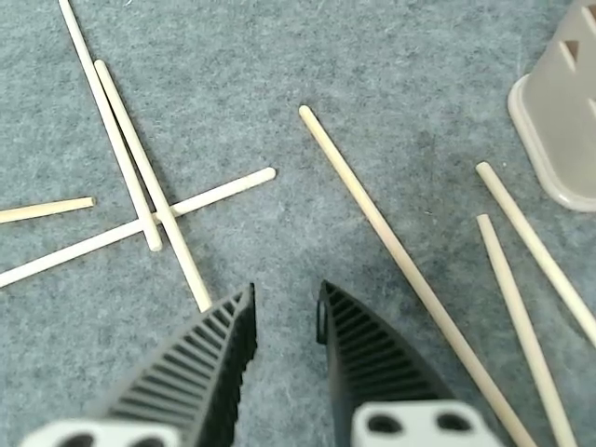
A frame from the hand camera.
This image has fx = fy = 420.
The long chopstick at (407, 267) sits 170 millimetres from the camera.
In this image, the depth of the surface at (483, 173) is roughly 180 millimetres.
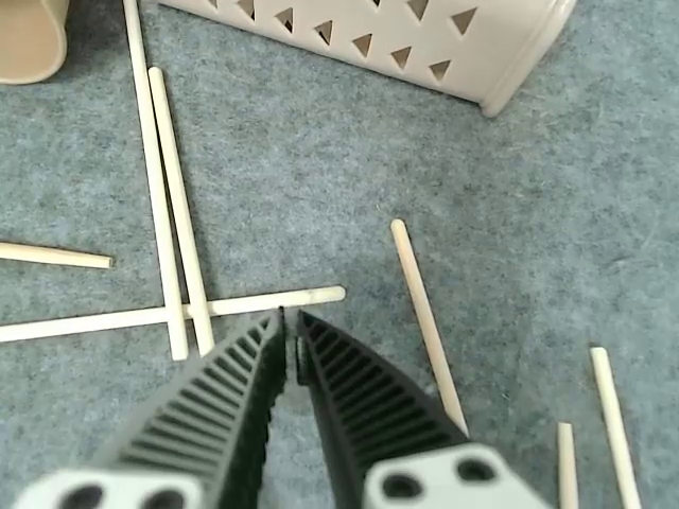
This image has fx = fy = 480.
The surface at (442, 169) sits 203 millimetres from the camera.
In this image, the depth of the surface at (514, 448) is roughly 178 millimetres.
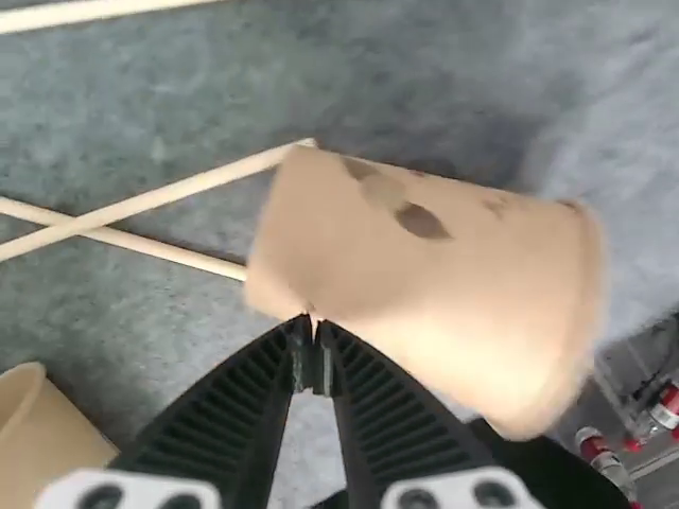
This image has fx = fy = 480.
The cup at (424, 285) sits 145 millimetres from the camera.
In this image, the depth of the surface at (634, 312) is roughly 198 millimetres.
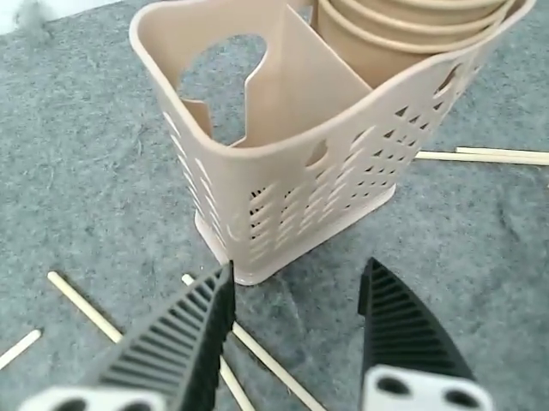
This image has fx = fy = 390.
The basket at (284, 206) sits 166 millimetres from the camera.
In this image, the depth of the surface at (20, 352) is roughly 228 millimetres.
